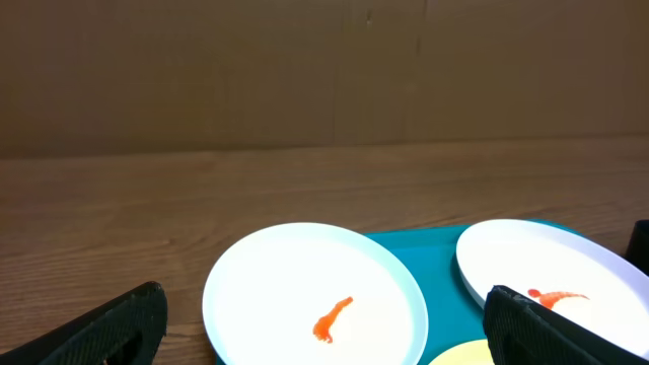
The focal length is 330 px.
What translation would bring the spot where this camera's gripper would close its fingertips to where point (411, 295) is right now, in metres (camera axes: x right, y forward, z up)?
(0.076, 0.197, -0.066)

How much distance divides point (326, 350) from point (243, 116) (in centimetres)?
43.2

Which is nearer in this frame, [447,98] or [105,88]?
[105,88]

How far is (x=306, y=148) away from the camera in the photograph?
24.67 inches

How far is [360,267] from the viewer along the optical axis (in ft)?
1.069

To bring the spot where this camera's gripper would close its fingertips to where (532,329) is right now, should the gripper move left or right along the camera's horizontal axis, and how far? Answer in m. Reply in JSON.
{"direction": "right", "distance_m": 0.048}

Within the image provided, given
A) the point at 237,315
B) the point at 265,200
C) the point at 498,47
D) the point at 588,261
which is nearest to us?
the point at 237,315

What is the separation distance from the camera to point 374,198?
1.575ft

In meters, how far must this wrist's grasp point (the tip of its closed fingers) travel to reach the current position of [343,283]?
0.227

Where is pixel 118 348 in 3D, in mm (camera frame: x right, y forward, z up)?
(-47, 74, -38)

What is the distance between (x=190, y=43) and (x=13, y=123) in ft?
1.012

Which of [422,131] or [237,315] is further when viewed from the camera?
[422,131]

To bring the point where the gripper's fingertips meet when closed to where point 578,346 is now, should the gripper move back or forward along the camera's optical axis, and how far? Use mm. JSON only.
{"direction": "back", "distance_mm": 33}

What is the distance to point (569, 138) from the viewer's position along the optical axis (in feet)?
2.438

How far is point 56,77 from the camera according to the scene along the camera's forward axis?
490 mm

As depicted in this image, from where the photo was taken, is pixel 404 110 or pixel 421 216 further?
pixel 404 110

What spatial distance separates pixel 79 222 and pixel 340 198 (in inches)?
13.05

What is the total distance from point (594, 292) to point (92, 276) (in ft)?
1.643

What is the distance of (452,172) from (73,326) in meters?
0.570

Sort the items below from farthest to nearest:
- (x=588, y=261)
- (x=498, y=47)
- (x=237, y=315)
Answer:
(x=498, y=47)
(x=588, y=261)
(x=237, y=315)

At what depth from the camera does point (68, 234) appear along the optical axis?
37.6 centimetres

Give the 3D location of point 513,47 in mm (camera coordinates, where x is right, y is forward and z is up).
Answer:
(352, 614, 257)

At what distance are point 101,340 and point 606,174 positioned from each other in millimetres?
756

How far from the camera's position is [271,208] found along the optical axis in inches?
17.48

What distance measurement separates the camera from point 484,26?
583mm

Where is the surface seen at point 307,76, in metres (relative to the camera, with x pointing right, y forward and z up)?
(-0.032, 0.563, 0.183)

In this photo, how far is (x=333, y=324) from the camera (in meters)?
0.273
